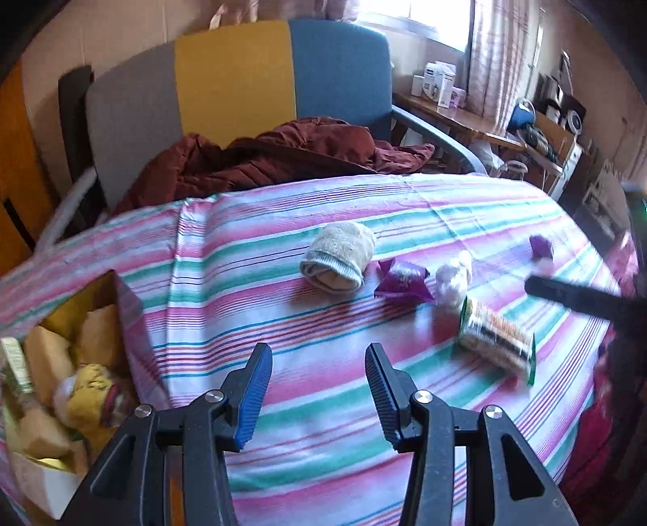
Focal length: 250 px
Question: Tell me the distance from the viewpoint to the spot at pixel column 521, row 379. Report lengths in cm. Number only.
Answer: 17.4

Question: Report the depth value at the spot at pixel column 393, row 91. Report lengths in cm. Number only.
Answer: 93.7

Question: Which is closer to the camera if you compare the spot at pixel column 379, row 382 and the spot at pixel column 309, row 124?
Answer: spot at pixel column 379, row 382

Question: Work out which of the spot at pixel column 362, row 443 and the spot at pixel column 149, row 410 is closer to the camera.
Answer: spot at pixel column 149, row 410

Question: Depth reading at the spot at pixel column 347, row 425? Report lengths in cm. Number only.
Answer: 16.1

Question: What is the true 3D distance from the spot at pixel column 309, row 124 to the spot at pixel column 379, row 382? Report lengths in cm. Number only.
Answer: 49.7

